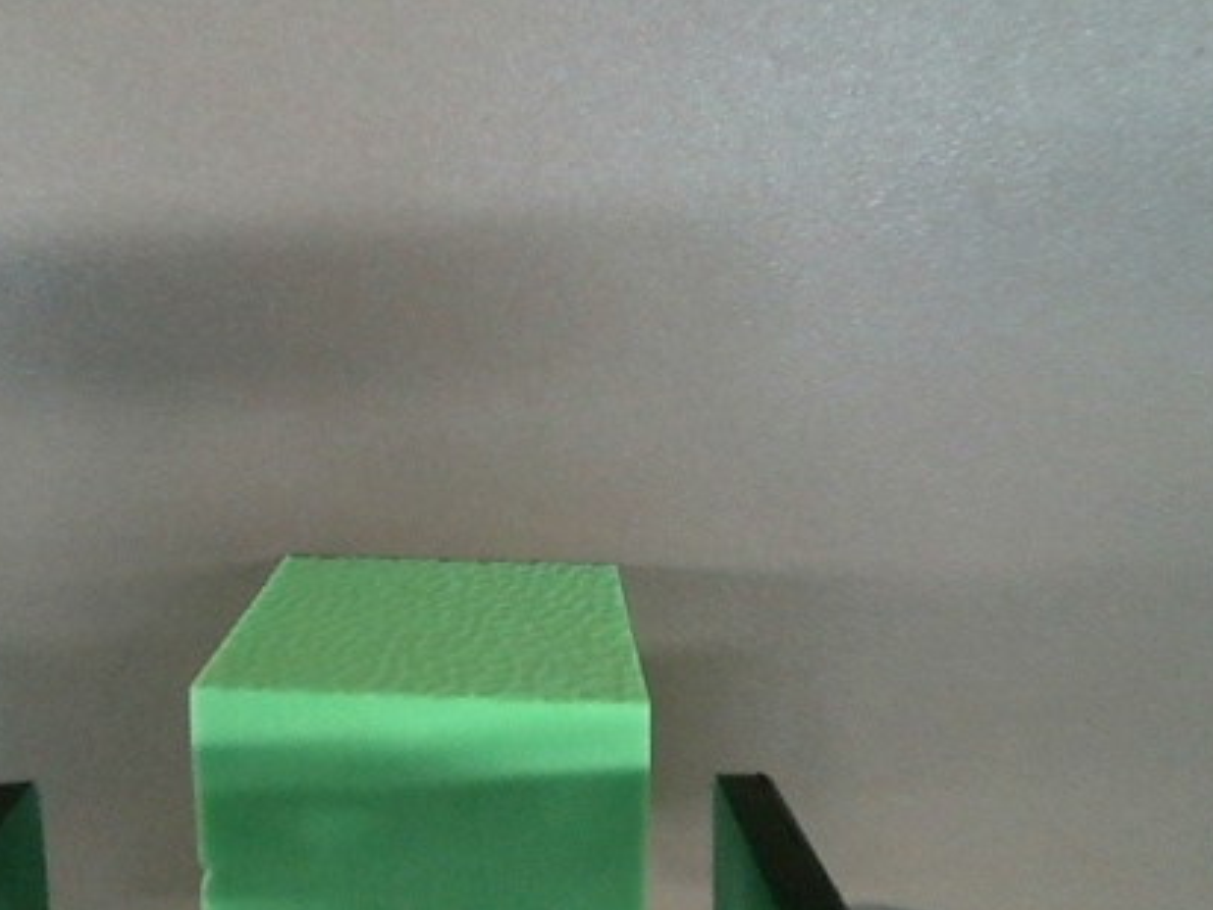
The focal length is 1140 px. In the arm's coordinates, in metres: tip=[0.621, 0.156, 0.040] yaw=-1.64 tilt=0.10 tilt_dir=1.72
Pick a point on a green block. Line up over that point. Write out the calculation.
Green block: pixel (422, 728)
Spot straight below the gripper: (382, 793)
Error right in the image ~ 0.007 m
Error up in the image ~ 0.016 m
Image right, in the arm's axes = (cos(yaw), sin(yaw)) = (cos(-1.64), sin(-1.64)) = (-0.069, -0.998)
Image up, in the arm's axes = (-sin(yaw), cos(yaw)) = (0.998, -0.069)
Move = error right * image right + error up * image up = 0.007 * (-0.069, -0.998) + 0.016 * (0.998, -0.069) = (0.015, -0.008) m
Target = tip + move = (0.621, 0.156) + (0.015, -0.008) = (0.636, 0.148) m
Length of the move = sqrt(0.015**2 + (-0.008)**2) = 0.017 m
Lined up to begin with (within 0.02 m)? 0.017 < 0.02, so yes
